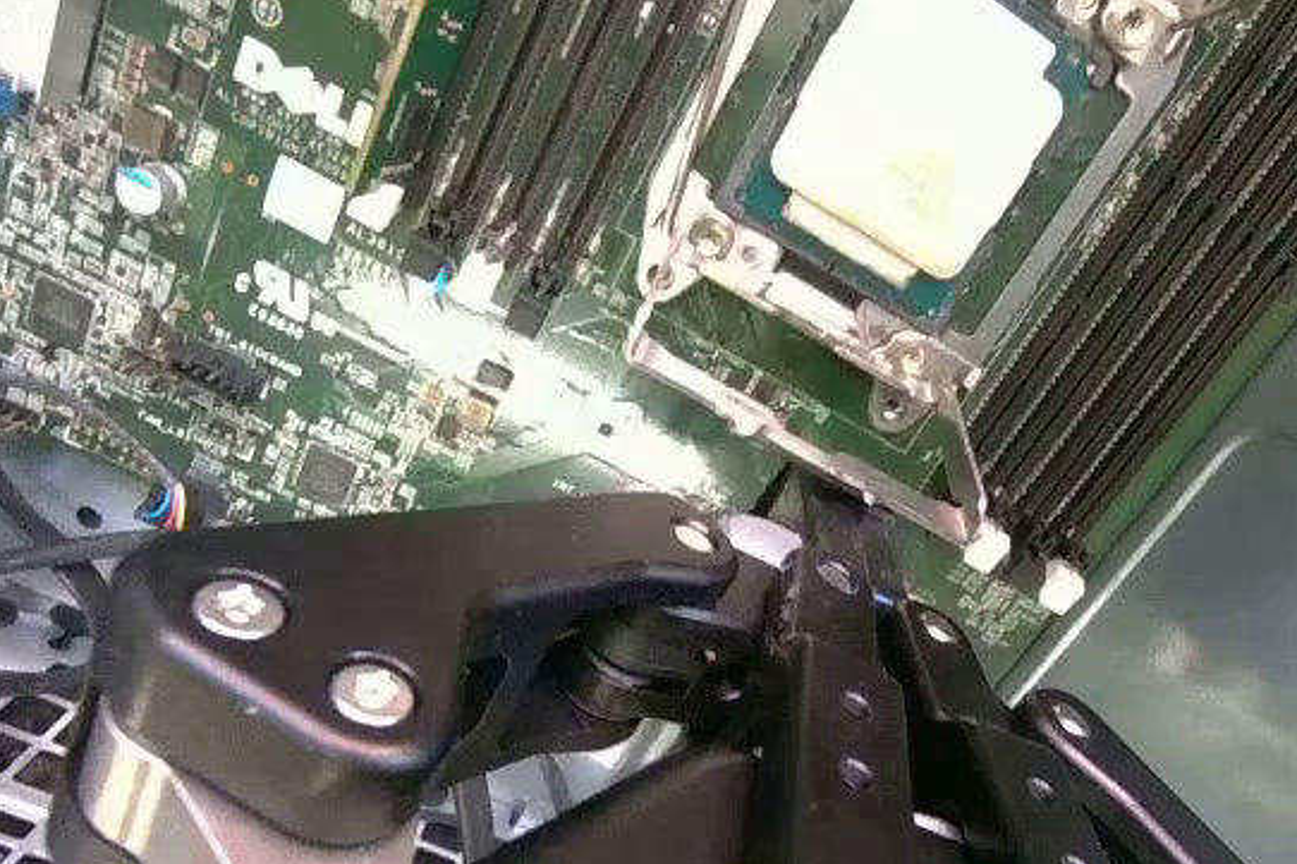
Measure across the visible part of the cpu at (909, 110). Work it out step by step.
Actual span ≈ 4.4 cm
Endpoints: (820, 53), (1022, 182)
Span in the image = √((1022 - 820)² + (182 - 53)²) = 240 px
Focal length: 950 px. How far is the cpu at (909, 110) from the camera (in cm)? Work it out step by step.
Distance = focal length × actual span / span in the image = 950 × 4.4 / 240 = 17.4 cm
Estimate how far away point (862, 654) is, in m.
0.116
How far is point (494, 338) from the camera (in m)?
0.197
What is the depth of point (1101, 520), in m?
0.219
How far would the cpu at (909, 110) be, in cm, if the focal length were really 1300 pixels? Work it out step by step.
Distance = focal length × actual span / span in the image = 1300 × 4.4 / 240 = 23.8 cm
